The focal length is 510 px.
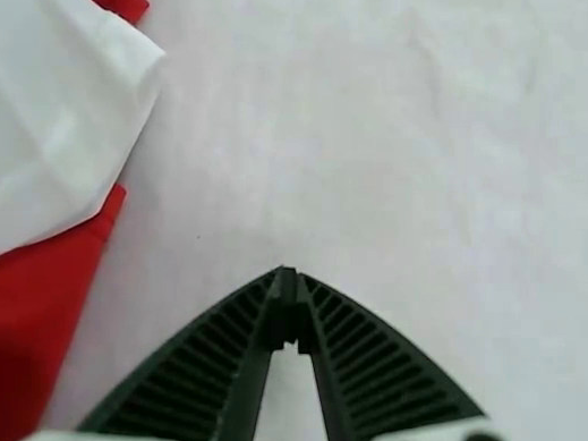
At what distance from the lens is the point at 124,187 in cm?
15.2

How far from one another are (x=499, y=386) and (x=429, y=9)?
0.345 ft

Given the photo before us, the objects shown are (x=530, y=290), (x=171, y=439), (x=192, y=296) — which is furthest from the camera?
(x=192, y=296)

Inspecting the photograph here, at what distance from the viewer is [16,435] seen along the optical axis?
0.150m

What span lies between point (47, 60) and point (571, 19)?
137 mm

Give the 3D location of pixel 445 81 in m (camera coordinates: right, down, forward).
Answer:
(0.043, -0.039, 0.141)

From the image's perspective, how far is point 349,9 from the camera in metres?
0.150

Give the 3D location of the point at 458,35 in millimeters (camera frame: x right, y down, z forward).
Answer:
(46, -52, 142)

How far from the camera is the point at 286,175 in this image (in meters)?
0.149

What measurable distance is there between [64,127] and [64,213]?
0.071ft

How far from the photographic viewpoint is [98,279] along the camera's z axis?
0.158 meters

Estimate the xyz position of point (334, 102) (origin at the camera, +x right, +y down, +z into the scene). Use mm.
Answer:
(12, -34, 148)

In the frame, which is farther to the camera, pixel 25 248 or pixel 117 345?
pixel 117 345

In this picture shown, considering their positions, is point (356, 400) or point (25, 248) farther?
point (25, 248)

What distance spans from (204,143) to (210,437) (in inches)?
3.70

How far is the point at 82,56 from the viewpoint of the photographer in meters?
0.134

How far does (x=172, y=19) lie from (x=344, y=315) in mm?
109

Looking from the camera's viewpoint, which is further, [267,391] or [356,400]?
[267,391]

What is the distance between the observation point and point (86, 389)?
15.6 cm

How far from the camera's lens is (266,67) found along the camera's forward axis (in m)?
0.154

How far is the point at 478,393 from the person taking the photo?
0.431 feet

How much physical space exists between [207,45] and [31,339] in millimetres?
96

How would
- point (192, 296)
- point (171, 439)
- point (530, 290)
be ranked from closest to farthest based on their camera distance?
1. point (171, 439)
2. point (530, 290)
3. point (192, 296)
